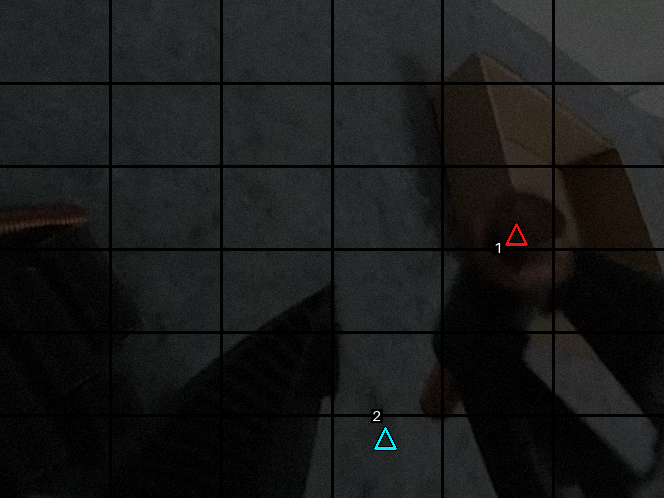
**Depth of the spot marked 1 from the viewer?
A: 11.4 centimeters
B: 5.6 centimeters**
A

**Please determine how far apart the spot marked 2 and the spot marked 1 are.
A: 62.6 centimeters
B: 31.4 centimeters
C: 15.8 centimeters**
C

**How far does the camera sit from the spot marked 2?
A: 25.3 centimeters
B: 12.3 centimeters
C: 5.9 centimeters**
A

